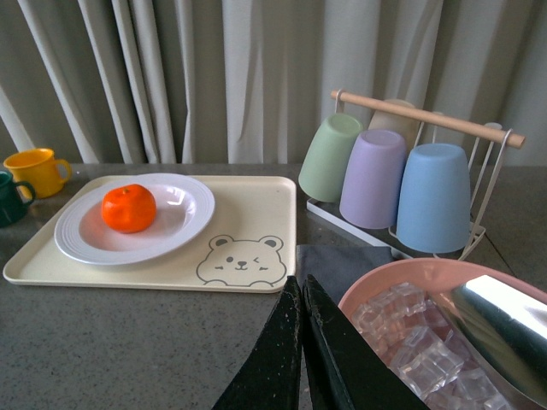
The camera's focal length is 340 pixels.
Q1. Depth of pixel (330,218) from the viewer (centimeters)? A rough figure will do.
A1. 51

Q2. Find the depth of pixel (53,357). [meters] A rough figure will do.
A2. 0.33

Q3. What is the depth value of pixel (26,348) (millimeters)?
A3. 344

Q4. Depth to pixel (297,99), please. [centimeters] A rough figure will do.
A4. 61

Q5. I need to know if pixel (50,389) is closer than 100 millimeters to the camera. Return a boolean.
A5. false

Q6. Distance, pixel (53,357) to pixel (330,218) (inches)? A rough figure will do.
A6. 15

